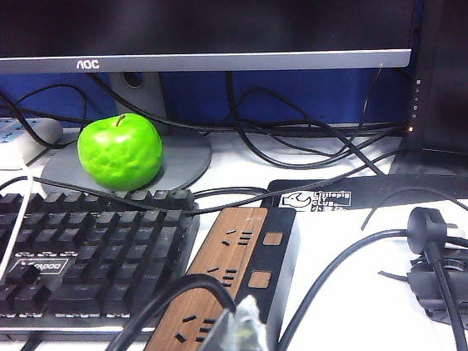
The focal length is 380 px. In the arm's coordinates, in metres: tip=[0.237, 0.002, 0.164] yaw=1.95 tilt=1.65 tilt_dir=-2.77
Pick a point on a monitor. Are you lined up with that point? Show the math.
Monitor: pixel (206, 60)
Going straight down, the gripper lands: below the image
Offset right in the image ≈ -0.057 m
Offset up in the image ≈ 0.298 m
Image right, in the arm's axes = (cos(yaw), sin(yaw)) = (cos(1.95), sin(1.95)) = (-0.370, 0.929)
Image up, in the arm's axes = (-sin(yaw), cos(yaw)) = (-0.929, -0.370)
Move = offset right · image right + offset up · image up = -0.057 · (-0.370, 0.929) + 0.298 · (-0.929, -0.370) = (-0.256, -0.163) m
Target = tip + move = (0.237, 0.002) + (-0.256, -0.163) = (-0.019, -0.161) m
Length of the move = √((-0.256)² + (-0.163)²) = 0.303 m
Lined up (within 0.02 m)? 0.303 ≥ 0.02, so no
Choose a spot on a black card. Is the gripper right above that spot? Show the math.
Black card: pixel (318, 198)
Going straight down, the gripper lands: below the image
Offset right in the image ≈ 0.048 m
Offset up in the image ≈ 0.267 m
Image right, in the arm's axes = (cos(yaw), sin(yaw)) = (cos(1.95), sin(1.95)) = (-0.370, 0.929)
Image up, in the arm's axes = (-sin(yaw), cos(yaw)) = (-0.929, -0.370)
Move = offset right · image right + offset up · image up = 0.048 · (-0.370, 0.929) + 0.267 · (-0.929, -0.370) = (-0.266, -0.054) m
Target = tip + move = (0.237, 0.002) + (-0.266, -0.054) = (-0.029, -0.052) m
Length of the move = √((-0.266)² + (-0.054)²) = 0.271 m
Lined up (within 0.02 m)? 0.271 ≥ 0.02, so no
